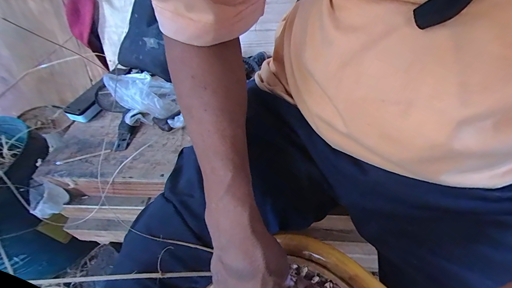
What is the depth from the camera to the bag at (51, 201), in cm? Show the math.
Edges: (29, 198), (69, 198)
Real size across the view ≈ 7.2 cm
Size in the image = 69 − 29 = 40 px
Focal length ≈ 240 px
Distance from the camera = focal length × real size / size in the image = 240 × 7.2 / 40 = 43.2 cm
